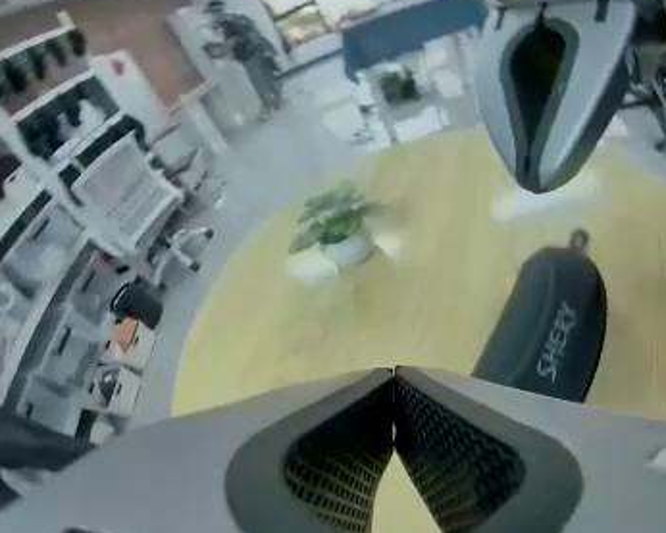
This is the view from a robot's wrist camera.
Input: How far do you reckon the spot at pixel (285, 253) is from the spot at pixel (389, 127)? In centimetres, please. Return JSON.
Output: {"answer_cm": 201}
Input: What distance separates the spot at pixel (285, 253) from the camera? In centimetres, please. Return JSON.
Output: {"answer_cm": 40}
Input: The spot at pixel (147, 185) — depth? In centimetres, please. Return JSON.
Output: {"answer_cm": 173}
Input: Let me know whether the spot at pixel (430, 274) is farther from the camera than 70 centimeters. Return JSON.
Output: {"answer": false}
